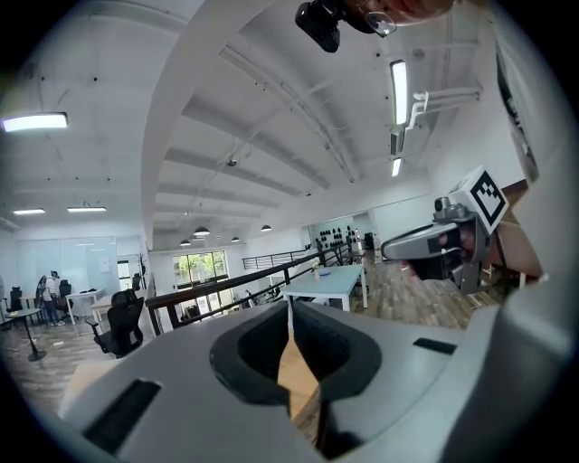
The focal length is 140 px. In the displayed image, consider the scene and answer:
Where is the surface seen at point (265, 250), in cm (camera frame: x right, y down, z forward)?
(-125.7, 89.4, 721.3)

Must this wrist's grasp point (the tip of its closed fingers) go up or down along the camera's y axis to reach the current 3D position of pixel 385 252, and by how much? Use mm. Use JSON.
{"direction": "up", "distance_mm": 25}

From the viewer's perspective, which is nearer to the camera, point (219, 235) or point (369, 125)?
point (369, 125)

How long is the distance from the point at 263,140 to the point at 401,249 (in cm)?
359.7

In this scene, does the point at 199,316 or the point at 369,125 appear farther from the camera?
the point at 369,125

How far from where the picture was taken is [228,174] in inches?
150.04

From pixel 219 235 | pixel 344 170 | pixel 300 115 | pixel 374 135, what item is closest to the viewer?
pixel 300 115

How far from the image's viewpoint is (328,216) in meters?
5.966

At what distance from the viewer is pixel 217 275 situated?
693.3 cm

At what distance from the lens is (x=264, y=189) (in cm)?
557.2

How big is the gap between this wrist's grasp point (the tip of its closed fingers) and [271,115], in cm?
318.3

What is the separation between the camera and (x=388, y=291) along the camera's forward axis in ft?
7.788

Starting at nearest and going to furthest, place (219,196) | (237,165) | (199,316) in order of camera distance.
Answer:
(199,316)
(237,165)
(219,196)

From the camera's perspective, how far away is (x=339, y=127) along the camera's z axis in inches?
101.35

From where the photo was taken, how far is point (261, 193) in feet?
19.349

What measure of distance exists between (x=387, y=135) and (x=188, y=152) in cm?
517.8

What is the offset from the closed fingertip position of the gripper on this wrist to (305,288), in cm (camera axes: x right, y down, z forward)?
(18.5, 60.9, 144.5)

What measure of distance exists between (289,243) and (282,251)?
1.782ft

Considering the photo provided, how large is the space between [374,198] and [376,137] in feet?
8.892

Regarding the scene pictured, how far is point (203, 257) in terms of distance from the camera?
21.912ft

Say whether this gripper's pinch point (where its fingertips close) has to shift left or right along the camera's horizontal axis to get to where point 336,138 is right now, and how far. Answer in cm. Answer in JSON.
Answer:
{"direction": "right", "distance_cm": 120.5}

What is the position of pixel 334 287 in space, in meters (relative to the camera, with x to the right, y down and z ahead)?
(0.498, 0.594, 1.413)

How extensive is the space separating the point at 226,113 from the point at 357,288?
15.339ft

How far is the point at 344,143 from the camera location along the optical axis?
3.160 metres

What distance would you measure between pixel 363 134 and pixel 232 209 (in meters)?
6.116

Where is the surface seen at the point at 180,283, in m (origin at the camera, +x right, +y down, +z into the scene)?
(-5.874, 2.720, 6.033)

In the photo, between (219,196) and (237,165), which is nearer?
(237,165)
